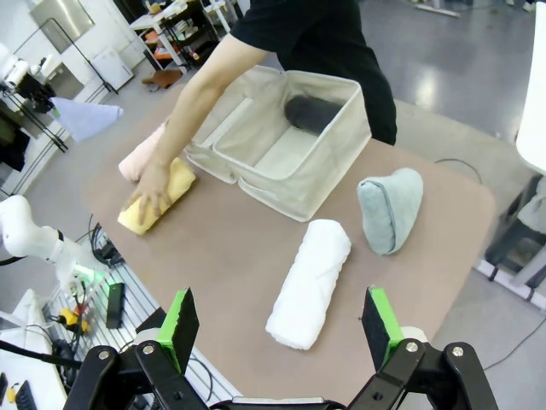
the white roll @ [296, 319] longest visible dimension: 21.9 cm.
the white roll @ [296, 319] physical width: 7.8 cm.
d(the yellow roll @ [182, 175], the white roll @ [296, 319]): 47.3 cm.
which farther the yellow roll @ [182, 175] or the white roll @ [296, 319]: The yellow roll.
